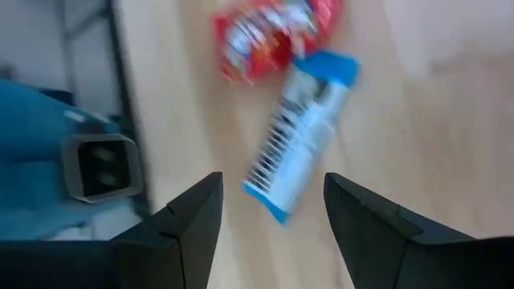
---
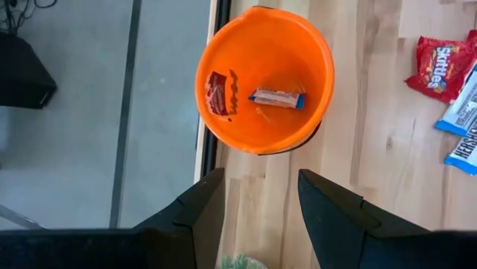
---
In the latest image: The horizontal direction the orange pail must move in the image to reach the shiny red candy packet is right.
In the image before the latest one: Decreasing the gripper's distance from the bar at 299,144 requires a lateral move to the right.
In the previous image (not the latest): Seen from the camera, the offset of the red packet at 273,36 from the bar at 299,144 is 1.3 cm left, 5.5 cm up and 0.1 cm back.
